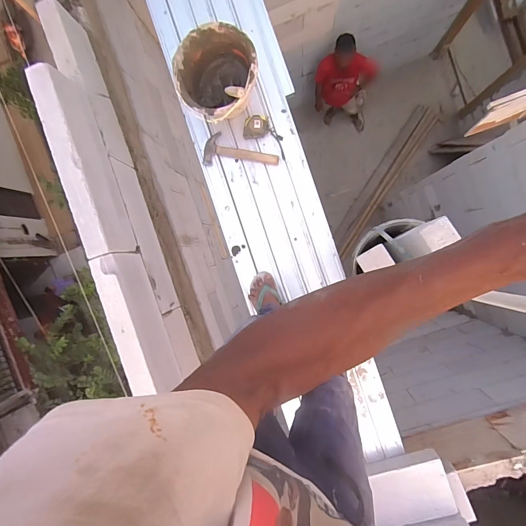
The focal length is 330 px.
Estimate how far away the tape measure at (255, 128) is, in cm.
124.7
